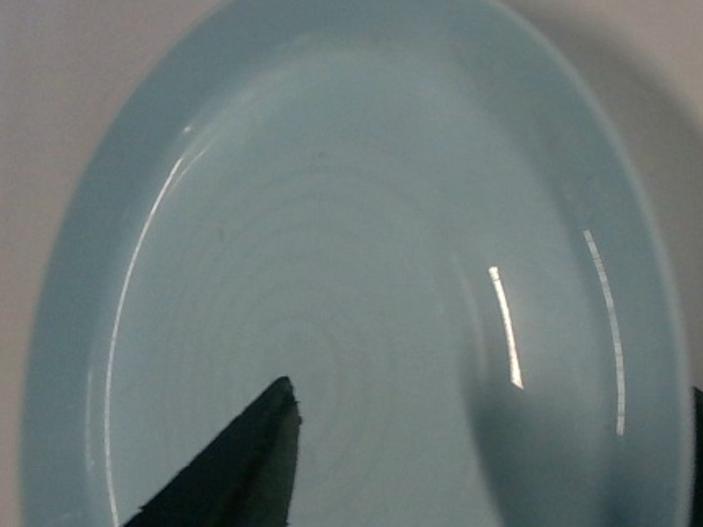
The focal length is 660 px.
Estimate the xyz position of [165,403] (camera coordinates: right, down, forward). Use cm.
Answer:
(-5.1, 3.9, 18.7)

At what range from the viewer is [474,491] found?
0.399 ft

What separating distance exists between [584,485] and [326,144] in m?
0.10

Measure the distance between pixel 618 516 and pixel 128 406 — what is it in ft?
0.48

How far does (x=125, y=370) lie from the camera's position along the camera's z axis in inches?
7.94

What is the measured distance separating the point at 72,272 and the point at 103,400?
39 mm

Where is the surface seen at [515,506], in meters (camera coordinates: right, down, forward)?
(0.030, 0.044, 0.116)

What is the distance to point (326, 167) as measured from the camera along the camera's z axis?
0.521ft

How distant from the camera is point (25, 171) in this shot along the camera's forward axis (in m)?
0.27

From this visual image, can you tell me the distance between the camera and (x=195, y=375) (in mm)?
181

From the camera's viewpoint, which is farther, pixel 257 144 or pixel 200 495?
pixel 257 144

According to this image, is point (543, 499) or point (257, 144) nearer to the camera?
point (543, 499)

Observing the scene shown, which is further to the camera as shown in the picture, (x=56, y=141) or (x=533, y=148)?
(x=56, y=141)

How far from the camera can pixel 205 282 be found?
0.598 ft

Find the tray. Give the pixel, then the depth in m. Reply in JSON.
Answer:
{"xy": [349, 243], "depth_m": 0.151}

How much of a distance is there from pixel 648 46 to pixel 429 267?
6.0 cm

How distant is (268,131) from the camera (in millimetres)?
174

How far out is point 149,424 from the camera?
0.19m
